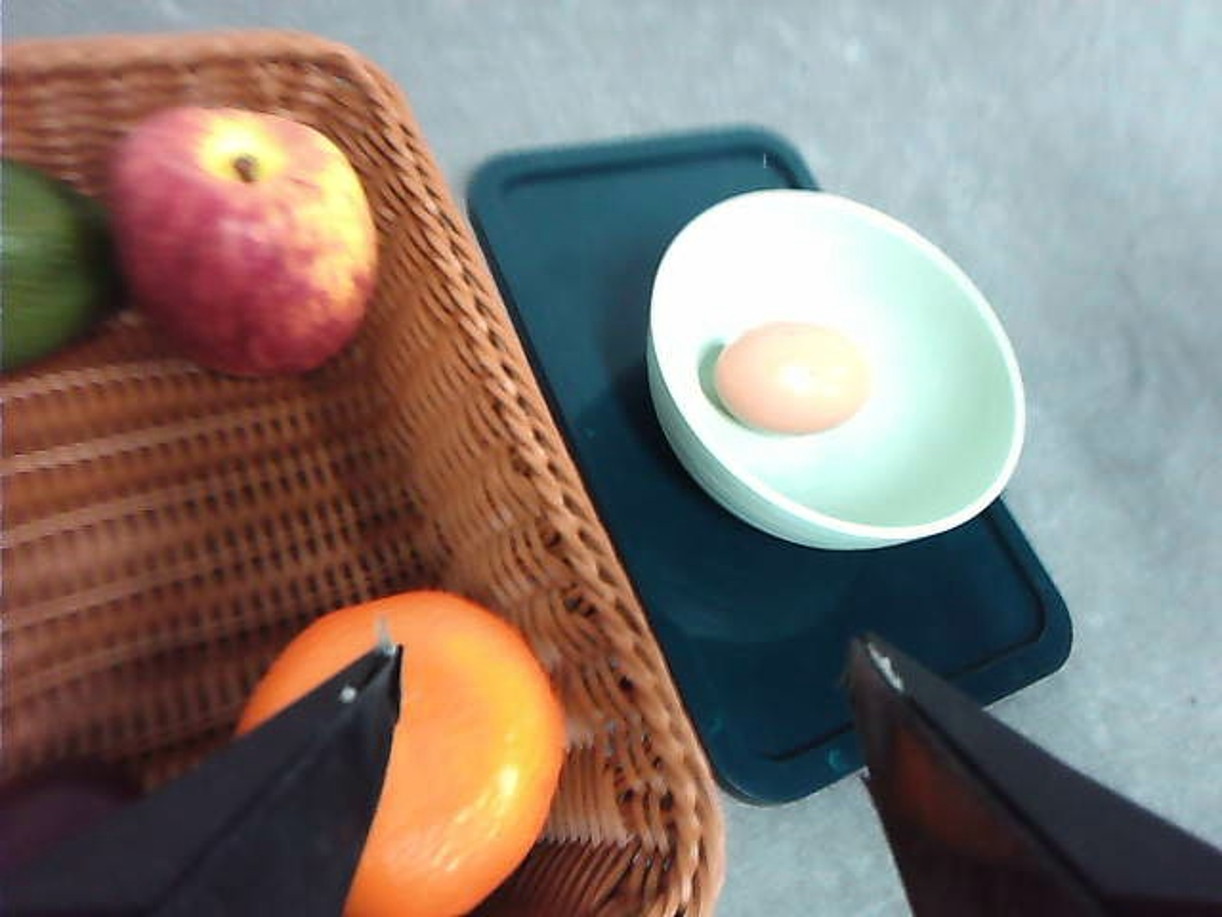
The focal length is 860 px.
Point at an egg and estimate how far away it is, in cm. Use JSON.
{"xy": [791, 377], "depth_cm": 32.6}
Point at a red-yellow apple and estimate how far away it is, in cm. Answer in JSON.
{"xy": [243, 224], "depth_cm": 23.0}
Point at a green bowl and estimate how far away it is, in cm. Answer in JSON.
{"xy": [930, 447], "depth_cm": 33.2}
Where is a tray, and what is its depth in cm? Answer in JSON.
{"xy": [753, 612], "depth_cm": 31.1}
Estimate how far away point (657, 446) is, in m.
0.332
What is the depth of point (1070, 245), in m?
0.462
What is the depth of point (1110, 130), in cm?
51.9
